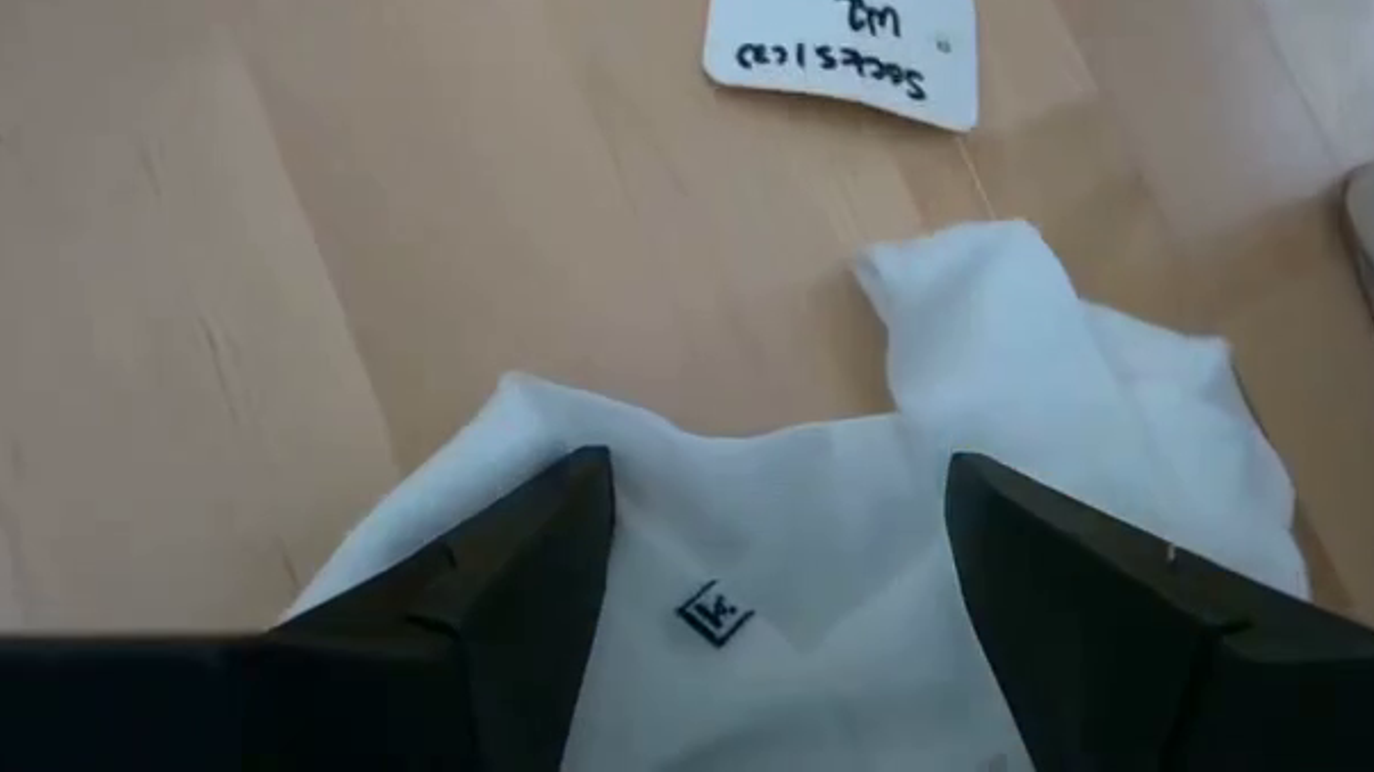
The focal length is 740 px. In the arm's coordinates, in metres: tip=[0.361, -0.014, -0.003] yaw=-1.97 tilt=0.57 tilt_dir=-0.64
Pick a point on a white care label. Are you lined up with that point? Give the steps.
White care label: at (839, 23)
Spot straight below the gripper: (785, 487)
Gap right in the picture ≈ 0.012 m
Gap up in the picture ≈ 0.082 m
Picture right, in the arm's axes = (cos(yaw), sin(yaw)) = (cos(-1.97), sin(-1.97)) = (-0.389, -0.921)
Picture up, in the arm's axes = (-sin(yaw), cos(yaw)) = (0.921, -0.389)
Move = gap right * picture right + gap up * picture up = 0.012 * (-0.389, -0.921) + 0.082 * (0.921, -0.389) = (0.071, -0.043) m
Target = tip + move = (0.361, -0.014) + (0.071, -0.043) = (0.432, -0.057) m
Length of the move = sqrt(0.071^2 + (-0.043)^2) = 0.083 m
Lined up (within 0.02 m)? 0.083 >= 0.02, so no
